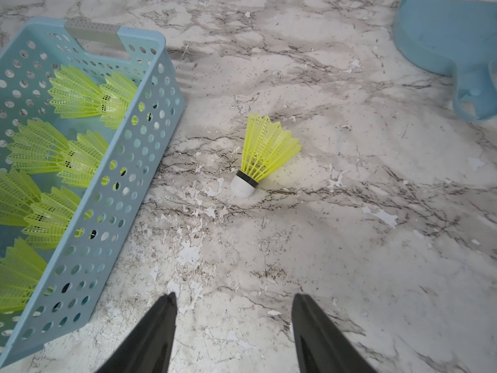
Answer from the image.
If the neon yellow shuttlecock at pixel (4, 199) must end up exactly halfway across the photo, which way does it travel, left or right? right
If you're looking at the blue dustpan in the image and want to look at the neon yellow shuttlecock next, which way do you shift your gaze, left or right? left
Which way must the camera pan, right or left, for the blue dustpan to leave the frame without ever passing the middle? left
